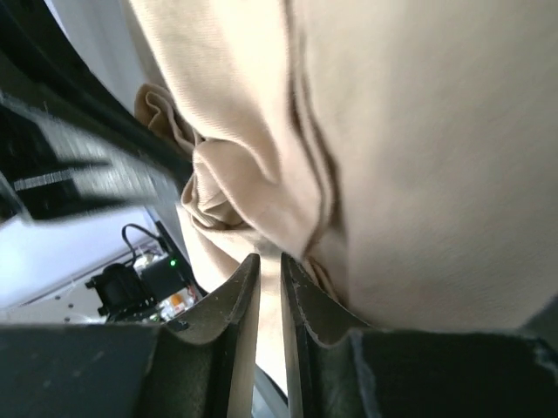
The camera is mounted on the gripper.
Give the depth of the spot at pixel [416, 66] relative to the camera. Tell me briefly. 6.2 centimetres or so.
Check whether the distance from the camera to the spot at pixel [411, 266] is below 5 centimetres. nope
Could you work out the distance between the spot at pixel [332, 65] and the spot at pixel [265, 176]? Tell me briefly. Around 4.8 centimetres.
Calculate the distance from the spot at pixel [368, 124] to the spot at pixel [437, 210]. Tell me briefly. Estimated: 2.5 centimetres.
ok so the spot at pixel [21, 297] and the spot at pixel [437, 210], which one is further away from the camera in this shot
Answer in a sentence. The spot at pixel [21, 297] is further away.
